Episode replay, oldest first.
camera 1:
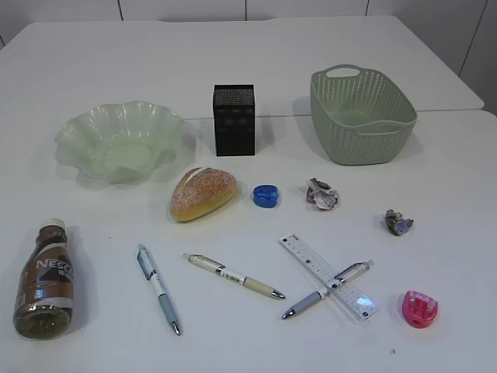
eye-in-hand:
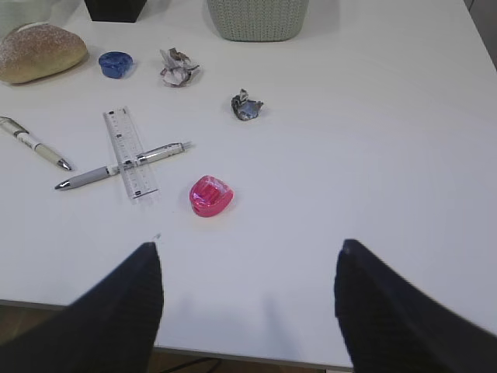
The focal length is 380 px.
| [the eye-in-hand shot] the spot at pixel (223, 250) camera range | 0.355 m. |
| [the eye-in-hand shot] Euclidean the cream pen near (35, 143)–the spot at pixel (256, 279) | 0.296 m. |
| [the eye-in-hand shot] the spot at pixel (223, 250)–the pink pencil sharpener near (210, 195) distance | 0.055 m. |
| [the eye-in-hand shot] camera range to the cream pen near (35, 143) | 0.434 m. |
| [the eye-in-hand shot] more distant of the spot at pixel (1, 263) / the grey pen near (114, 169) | The grey pen near (114, 169). |
